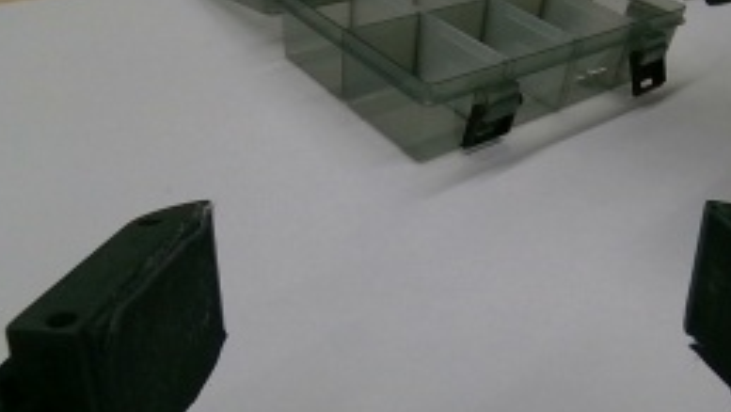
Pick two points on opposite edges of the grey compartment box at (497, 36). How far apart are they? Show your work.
True size ≈ 22.0 cm
Endpoints: (289, 57), (682, 18)
Apparent size = √((682 - 289)² + (57 - 18)²) = 395 px
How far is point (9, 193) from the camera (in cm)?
24.5
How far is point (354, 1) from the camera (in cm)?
35.1
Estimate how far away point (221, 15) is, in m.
0.387
